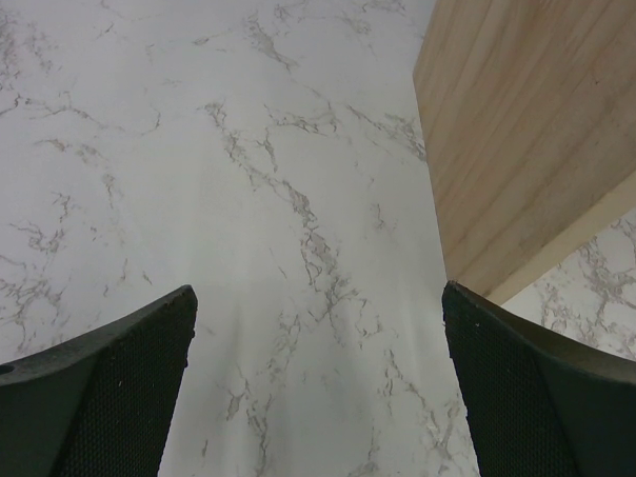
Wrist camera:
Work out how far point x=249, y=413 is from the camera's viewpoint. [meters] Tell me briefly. The camera is separated from point x=249, y=413 by 0.195 meters.
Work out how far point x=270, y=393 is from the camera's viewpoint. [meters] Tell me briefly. The camera is separated from point x=270, y=393 by 0.200 meters.
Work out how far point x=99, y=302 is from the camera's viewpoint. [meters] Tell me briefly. The camera is separated from point x=99, y=302 by 0.216 meters.
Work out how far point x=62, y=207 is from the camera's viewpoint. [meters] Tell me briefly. The camera is separated from point x=62, y=207 by 0.243 meters.
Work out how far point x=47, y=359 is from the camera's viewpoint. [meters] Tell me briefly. The camera is separated from point x=47, y=359 by 0.085 meters.
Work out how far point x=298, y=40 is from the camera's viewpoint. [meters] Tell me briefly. The camera is separated from point x=298, y=40 by 0.331 meters.
